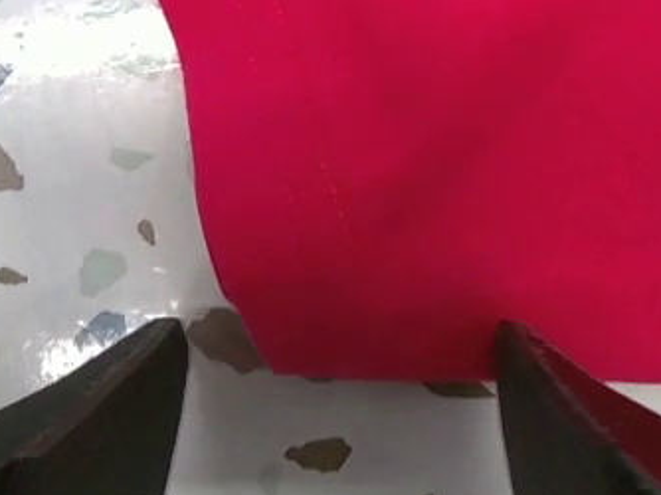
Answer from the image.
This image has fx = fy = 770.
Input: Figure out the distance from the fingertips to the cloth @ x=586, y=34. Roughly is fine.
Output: Roughly 0.07 meters.
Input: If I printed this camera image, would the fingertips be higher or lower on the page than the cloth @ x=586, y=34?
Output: Lower.
